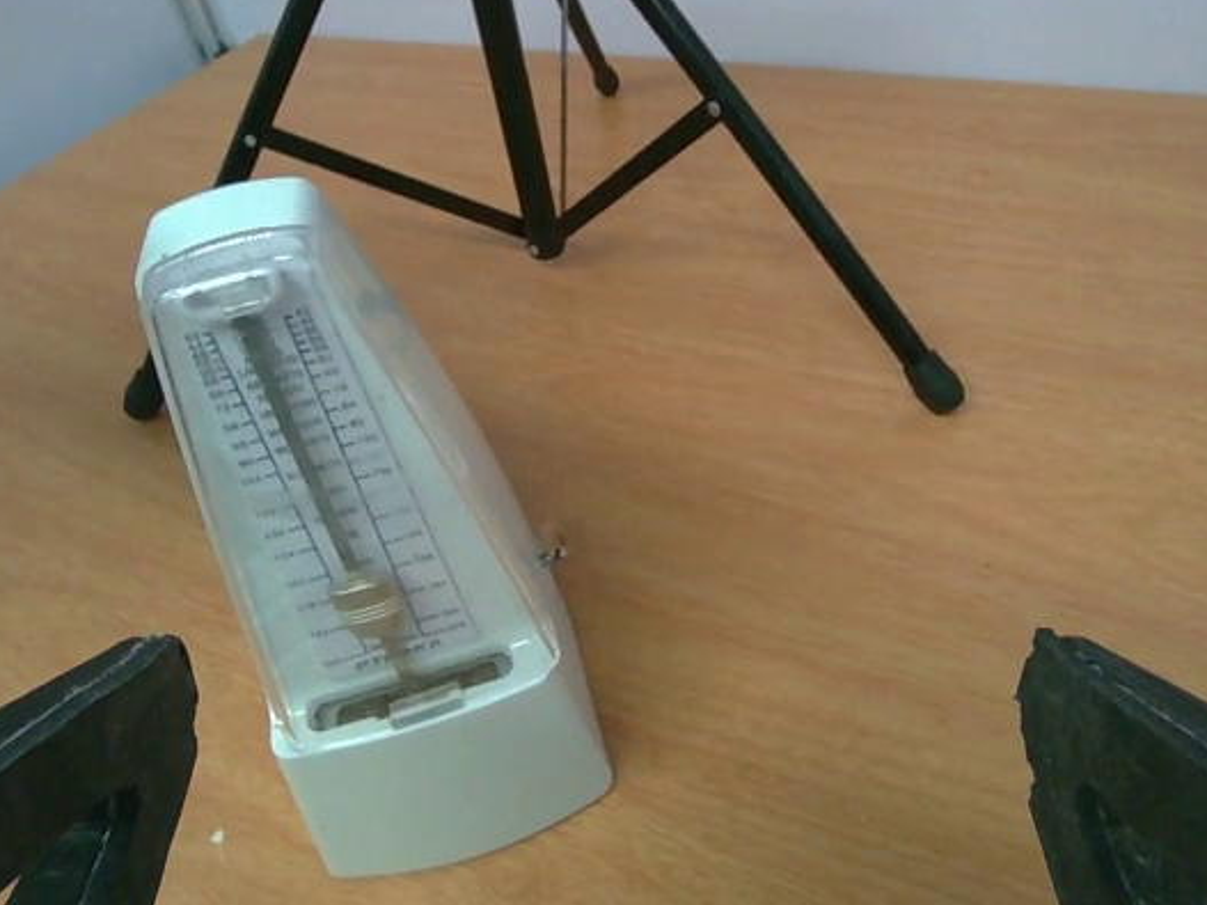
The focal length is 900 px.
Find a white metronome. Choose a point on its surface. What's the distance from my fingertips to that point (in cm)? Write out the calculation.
Where the fingertips would meet: pixel (604, 686), depth ~ 9.5 cm
White metronome: pixel (434, 734), depth ~ 24.5 cm
Ahead = object depth - fingertip depth = 24.5 - 9.5 = 15.0 cm
Right of the fingertips ~ -4.5 cm
Down from the fingertips ~ 6.6 cm
Straight-line distance = sqrt(ahead**2 + right**2 + down**2) = sqrt(15.0**2 + (-4.5)**2 + 6.6**2) = 17.0 cm
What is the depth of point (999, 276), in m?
0.446
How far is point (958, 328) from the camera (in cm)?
42.2
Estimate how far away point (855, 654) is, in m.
0.308
